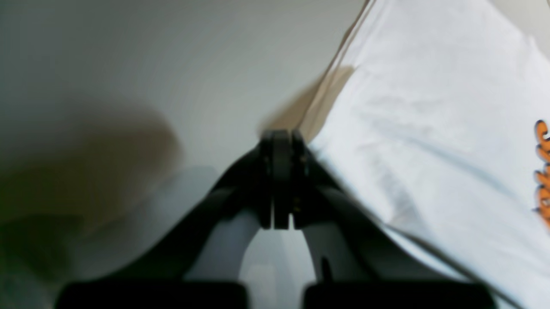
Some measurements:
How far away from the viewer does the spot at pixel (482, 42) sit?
265 millimeters
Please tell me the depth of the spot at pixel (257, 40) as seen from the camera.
215 millimeters
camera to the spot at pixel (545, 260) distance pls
219 millimeters
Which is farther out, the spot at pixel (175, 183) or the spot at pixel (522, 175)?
The spot at pixel (522, 175)
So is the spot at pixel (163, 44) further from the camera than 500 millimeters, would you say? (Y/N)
N
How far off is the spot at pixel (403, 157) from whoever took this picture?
212 millimeters
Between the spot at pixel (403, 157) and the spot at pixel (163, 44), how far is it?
233 millimeters
